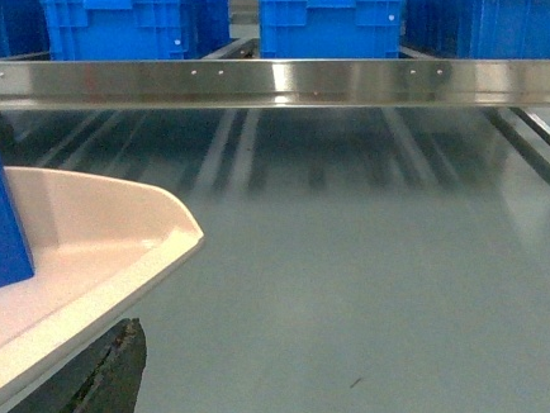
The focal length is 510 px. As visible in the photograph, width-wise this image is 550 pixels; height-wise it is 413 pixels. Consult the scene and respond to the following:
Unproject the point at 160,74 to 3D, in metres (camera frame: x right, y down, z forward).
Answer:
(-0.248, -0.288, 1.118)

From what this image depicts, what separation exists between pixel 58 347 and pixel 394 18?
1.07 metres

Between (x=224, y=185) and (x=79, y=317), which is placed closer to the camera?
(x=79, y=317)

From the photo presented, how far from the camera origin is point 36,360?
0.20 meters

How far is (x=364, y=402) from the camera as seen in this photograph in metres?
0.81

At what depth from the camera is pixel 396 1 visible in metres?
1.10

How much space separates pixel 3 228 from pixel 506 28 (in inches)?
44.05

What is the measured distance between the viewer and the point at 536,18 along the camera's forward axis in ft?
3.53

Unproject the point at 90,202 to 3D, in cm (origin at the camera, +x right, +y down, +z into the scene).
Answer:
(-10.6, -0.3, 29.7)

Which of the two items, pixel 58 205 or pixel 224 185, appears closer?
pixel 58 205

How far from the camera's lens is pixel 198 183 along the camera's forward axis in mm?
1459

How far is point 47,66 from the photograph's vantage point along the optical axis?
3.668ft

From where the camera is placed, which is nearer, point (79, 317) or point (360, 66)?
point (79, 317)

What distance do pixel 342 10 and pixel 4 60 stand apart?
776 mm

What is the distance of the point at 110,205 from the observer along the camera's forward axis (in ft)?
0.97

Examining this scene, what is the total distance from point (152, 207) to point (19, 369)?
0.392ft

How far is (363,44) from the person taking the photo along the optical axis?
3.750ft

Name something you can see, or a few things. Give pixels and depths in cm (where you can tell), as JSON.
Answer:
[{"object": "tray", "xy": [79, 251], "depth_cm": 29.5}, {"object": "rail", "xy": [269, 79]}]
